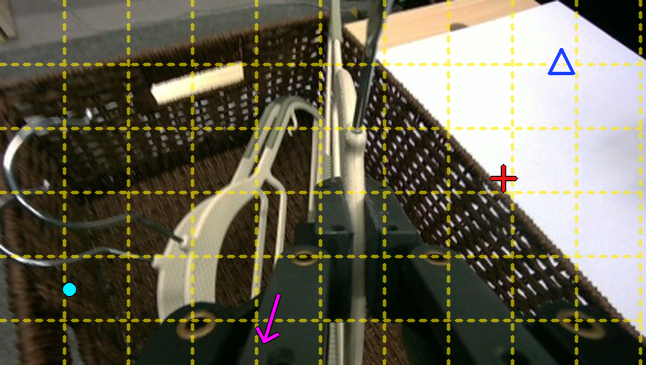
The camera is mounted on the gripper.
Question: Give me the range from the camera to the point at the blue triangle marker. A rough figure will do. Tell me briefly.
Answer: Looks like 54 cm.

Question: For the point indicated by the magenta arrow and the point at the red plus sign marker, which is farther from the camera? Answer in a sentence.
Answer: The farther one is the point at the red plus sign marker.

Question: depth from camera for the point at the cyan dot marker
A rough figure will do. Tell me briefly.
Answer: About 19 cm.

